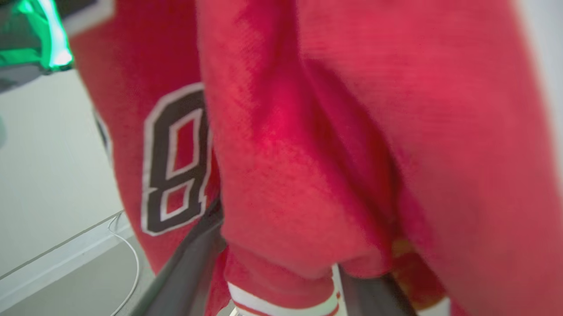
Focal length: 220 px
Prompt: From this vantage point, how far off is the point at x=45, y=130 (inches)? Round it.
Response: About 18 inches.

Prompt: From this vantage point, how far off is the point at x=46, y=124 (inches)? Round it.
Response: About 18 inches.

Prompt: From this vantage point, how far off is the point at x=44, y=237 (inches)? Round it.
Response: About 19 inches.

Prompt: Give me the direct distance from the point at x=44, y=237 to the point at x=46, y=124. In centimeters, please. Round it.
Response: About 27 centimeters.

